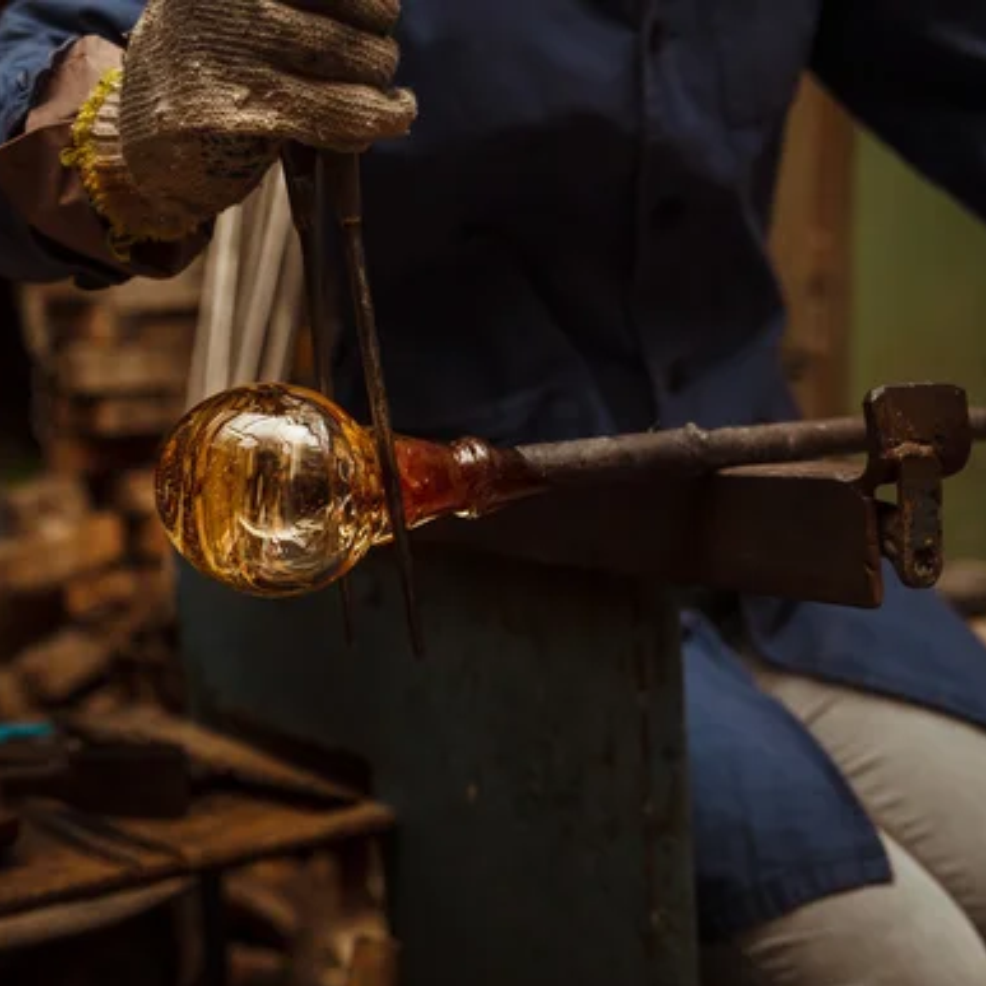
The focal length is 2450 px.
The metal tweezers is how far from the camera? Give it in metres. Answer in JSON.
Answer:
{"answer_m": 0.984}
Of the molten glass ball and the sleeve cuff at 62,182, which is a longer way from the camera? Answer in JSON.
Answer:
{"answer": "sleeve cuff"}
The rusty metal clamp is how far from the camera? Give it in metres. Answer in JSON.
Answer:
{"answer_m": 1.026}
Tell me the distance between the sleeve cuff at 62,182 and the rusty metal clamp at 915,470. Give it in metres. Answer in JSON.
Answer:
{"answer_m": 0.396}
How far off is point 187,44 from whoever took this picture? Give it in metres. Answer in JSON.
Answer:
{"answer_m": 0.954}
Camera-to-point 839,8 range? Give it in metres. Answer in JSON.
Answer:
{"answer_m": 1.439}
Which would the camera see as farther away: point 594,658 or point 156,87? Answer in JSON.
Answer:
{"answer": "point 594,658"}
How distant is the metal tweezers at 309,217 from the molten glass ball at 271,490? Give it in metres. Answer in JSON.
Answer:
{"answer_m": 0.118}
